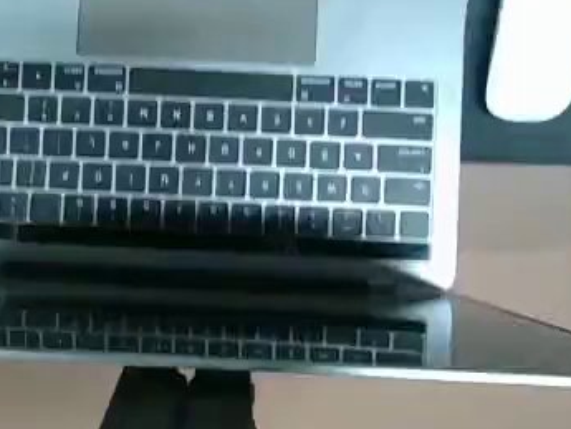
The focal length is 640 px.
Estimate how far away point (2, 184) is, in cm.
36.2
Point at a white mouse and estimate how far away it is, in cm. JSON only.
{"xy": [550, 10], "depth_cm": 37.4}
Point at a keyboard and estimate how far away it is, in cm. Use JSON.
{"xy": [83, 153], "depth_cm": 36.2}
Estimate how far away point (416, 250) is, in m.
0.359
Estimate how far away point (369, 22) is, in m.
0.361
